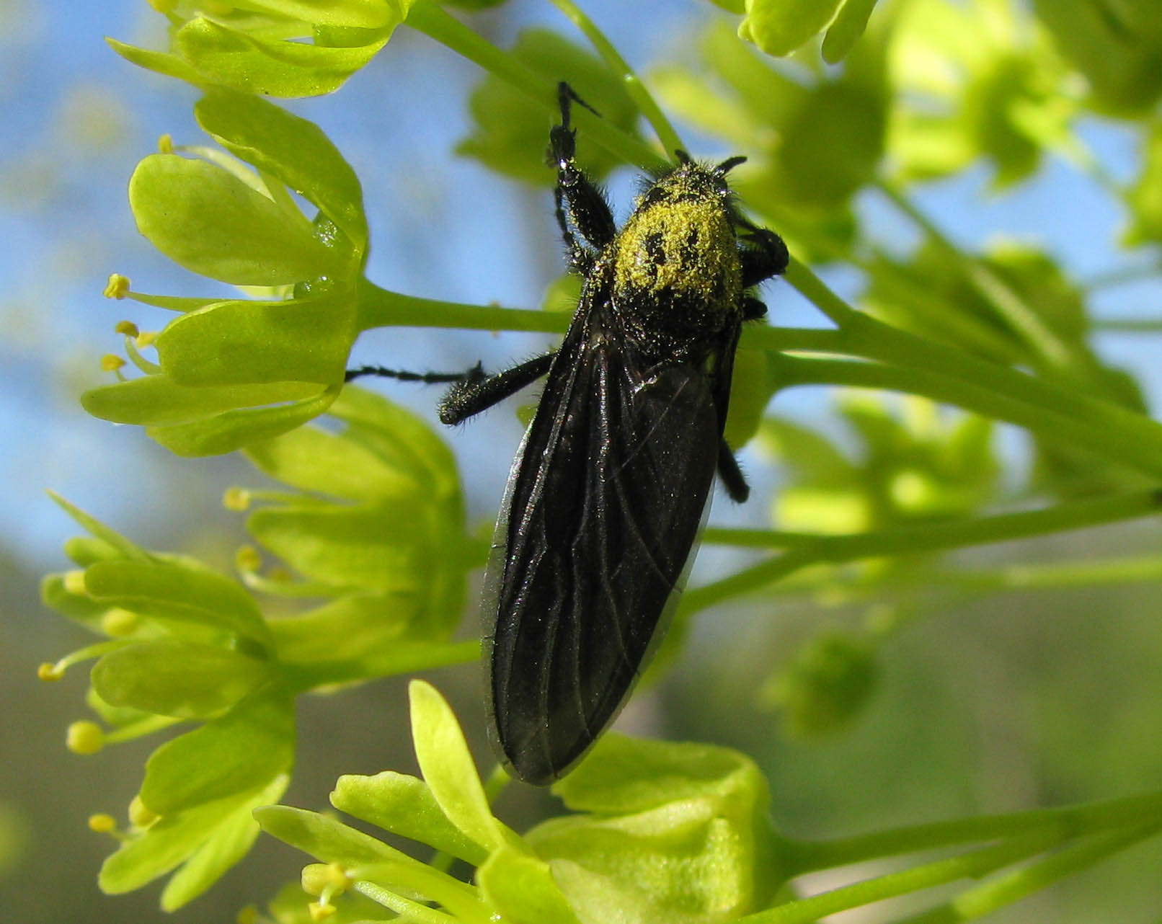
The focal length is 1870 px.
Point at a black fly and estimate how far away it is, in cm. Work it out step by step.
Location: (610, 449)
Edges: (529, 780), (685, 158)
Size in the image = √((685 - 529)² + (780 - 158)²) = 641 px
Real size ≈ 1.2 cm
Distance from the camera = focal length · real size / size in the image = 1870 · 1.2 / 641 = 3.5 cm
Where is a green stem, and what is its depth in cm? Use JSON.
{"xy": [448, 313], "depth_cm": 3.2}
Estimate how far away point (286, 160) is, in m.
0.03
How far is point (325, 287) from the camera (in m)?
0.03
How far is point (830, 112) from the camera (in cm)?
4.3
